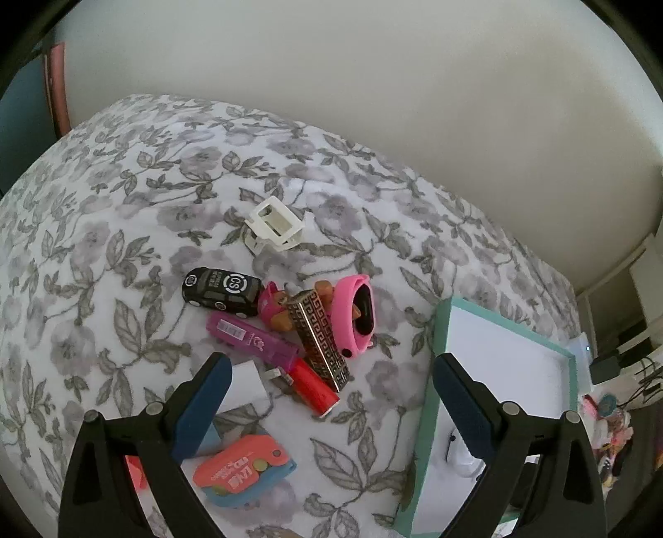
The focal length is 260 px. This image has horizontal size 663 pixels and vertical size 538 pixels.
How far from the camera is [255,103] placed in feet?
1.349

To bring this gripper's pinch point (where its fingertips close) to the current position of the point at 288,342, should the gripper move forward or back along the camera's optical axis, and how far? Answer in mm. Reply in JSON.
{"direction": "forward", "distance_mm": 45}

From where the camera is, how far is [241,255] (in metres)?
0.236

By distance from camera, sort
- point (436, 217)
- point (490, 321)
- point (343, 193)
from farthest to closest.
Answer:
point (436, 217) → point (343, 193) → point (490, 321)

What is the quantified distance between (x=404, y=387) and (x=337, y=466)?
92 mm

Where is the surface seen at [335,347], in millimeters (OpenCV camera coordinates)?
(4, 47, 187)

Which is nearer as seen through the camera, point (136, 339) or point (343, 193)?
point (136, 339)

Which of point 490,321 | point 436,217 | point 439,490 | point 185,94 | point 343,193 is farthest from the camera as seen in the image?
point 185,94

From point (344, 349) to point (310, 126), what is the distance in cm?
39.2

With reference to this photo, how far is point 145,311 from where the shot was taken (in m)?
0.184

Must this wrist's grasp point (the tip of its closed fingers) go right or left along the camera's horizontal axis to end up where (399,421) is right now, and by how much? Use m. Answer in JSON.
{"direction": "right", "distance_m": 0.061}

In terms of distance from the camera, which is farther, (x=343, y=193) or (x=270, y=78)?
(x=270, y=78)

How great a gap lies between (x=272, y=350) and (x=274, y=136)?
0.341m

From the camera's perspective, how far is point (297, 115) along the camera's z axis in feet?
1.353

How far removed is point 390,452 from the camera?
0.581 feet

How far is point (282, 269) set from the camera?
0.785 feet

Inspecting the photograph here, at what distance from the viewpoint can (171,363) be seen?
0.171 metres

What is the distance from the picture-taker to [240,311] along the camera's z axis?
19.9cm

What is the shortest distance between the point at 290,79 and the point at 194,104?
0.212 meters

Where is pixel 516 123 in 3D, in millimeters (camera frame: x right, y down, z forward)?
(316, -273, 278)

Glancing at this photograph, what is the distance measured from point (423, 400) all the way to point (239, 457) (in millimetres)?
164

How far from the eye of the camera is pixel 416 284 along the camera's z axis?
0.268m

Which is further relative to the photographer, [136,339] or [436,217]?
[436,217]

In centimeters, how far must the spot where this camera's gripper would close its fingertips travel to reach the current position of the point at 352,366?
8.9

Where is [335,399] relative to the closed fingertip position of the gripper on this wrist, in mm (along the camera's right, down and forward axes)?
(4, 48, 39)

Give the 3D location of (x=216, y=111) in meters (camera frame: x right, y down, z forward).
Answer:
(-0.220, -0.337, 0.374)

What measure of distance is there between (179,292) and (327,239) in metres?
0.159
